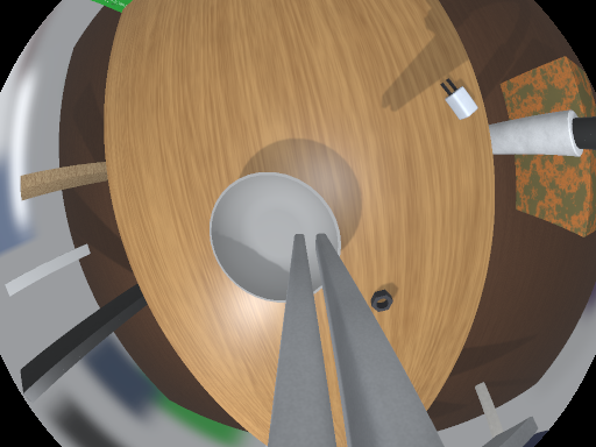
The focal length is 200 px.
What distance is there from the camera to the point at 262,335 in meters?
0.308

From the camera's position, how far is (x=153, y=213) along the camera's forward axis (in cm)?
29.0

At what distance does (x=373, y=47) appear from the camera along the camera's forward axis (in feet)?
0.541

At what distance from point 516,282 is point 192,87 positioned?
2.074m

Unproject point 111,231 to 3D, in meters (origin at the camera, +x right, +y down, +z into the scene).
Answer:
(-2.035, 0.082, 1.539)

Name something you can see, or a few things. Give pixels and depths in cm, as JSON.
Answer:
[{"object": "nut", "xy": [383, 304], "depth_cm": 24.2}, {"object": "plug", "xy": [460, 100], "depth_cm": 14.2}, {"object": "bowl", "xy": [268, 232], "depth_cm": 24.8}]

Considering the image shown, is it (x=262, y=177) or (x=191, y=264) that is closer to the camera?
(x=262, y=177)

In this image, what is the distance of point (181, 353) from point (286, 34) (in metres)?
0.705

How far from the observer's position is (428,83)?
16.3 centimetres

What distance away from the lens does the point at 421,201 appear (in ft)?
0.672

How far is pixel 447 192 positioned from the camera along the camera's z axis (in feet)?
0.638

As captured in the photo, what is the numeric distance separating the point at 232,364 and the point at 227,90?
20.32 inches

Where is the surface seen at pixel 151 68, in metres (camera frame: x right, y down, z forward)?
(-0.264, -0.281, 0.219)

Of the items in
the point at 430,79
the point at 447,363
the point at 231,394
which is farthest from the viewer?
the point at 231,394

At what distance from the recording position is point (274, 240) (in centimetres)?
25.0

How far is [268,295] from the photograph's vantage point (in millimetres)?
238

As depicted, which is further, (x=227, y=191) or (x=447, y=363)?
(x=447, y=363)

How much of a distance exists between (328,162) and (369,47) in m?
0.160
